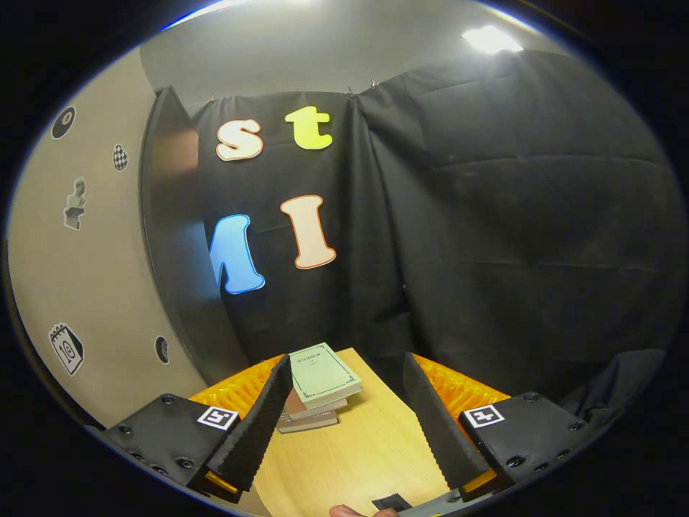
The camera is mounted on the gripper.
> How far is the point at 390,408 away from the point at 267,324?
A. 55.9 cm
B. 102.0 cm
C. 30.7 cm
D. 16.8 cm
A.
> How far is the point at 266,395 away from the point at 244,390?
1.3 cm.
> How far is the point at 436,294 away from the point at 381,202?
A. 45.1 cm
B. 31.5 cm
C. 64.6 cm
A.
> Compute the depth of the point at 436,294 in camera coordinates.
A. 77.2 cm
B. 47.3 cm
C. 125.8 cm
A.
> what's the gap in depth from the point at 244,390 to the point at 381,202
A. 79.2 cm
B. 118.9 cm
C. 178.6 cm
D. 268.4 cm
A.
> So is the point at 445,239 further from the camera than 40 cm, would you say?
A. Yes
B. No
A.
